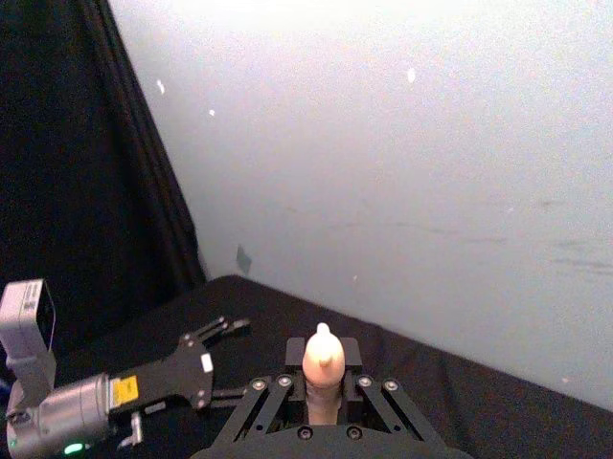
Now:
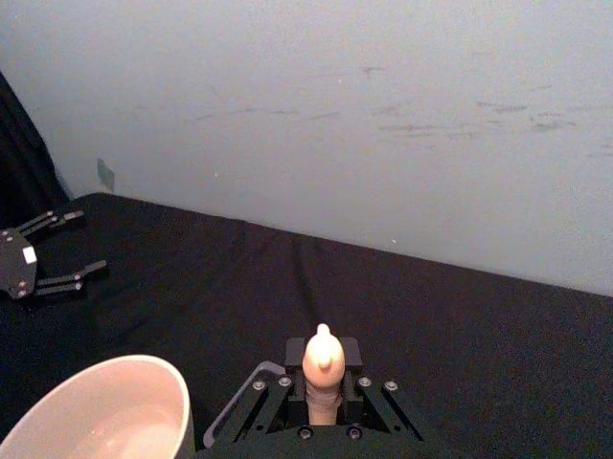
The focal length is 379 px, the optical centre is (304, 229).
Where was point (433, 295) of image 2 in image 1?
out of view
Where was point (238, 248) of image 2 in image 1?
[377, 358]
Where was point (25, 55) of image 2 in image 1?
[195, 159]
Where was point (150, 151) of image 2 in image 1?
[291, 247]
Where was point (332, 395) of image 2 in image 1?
moved
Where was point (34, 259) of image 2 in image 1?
[210, 368]
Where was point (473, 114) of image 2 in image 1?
out of view
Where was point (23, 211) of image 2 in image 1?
[168, 285]
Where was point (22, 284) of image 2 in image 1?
[201, 394]
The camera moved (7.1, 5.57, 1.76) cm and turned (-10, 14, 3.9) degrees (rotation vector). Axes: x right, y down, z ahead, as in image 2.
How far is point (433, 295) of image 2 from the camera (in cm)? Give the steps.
Same point in image 1: out of view, so can't triangulate
Depth by eye ~ 39.7 cm
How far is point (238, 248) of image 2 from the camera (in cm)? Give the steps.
Same point in image 1: (377, 358)
Lens distortion: small
Corrected for the turn = (377, 358) rotated by (10, -14, -3.9) degrees = (288, 284)
Disparity in x = 288 - 238 = 50 px
Pixels from centre = 288 - 304 = -16 px
Depth = (focal length * move right - pixels from centre * move ahead) / disparity = (379 * 7.1 - (-16) * 1.76) / 50 = (2690.9 - (-28.16)) / 50 = 2719.06 / 50 = 54.4 cm
